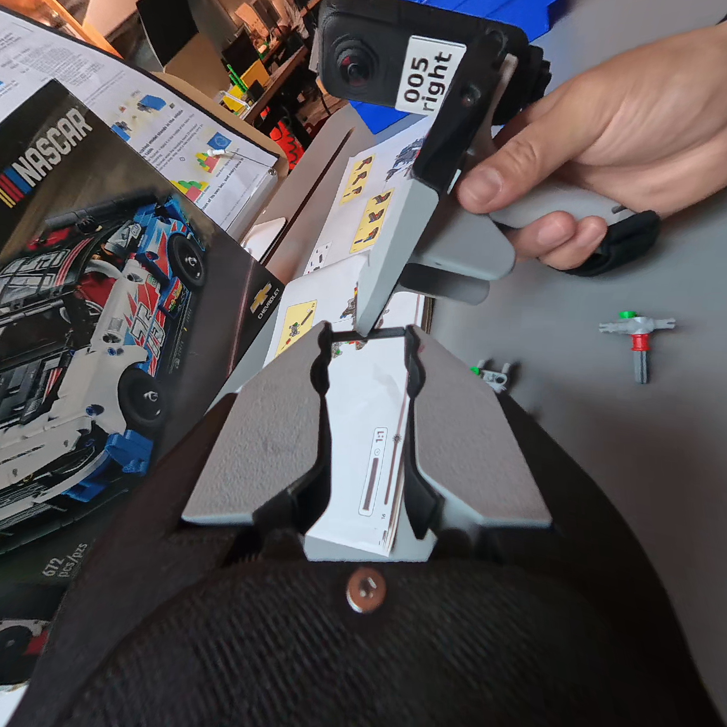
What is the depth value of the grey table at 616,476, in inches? ~5.7 in
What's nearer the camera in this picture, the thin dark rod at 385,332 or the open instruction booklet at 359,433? the thin dark rod
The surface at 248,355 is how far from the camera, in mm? ~406 mm
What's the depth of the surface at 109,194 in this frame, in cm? ~30.4 cm
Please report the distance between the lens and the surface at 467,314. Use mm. ~241 mm
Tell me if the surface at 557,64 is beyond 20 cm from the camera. yep
